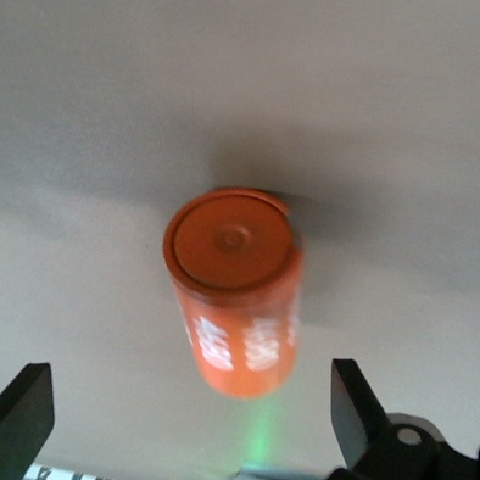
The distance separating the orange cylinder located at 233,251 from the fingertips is 48 millimetres.
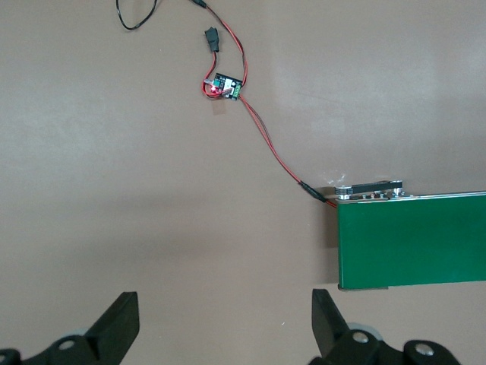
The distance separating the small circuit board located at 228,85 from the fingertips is 421 millimetres.
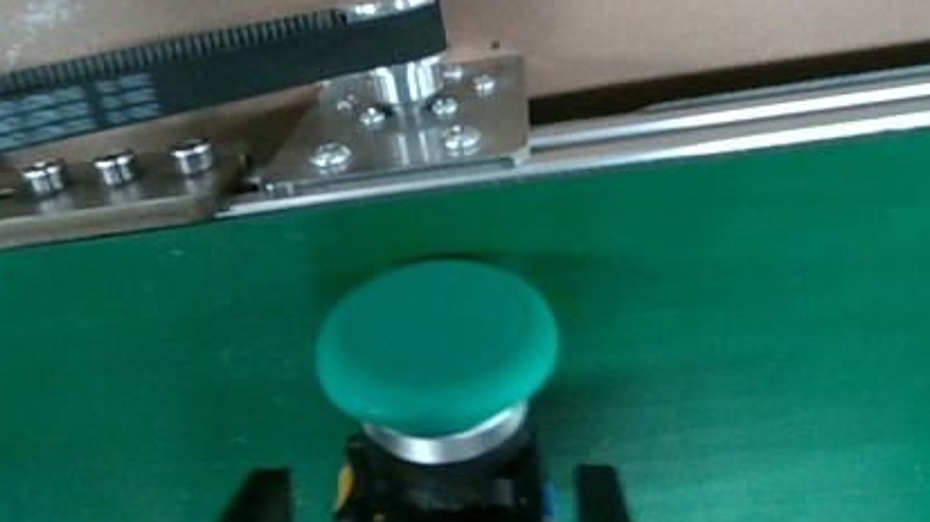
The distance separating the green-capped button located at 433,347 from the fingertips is 39 millimetres.
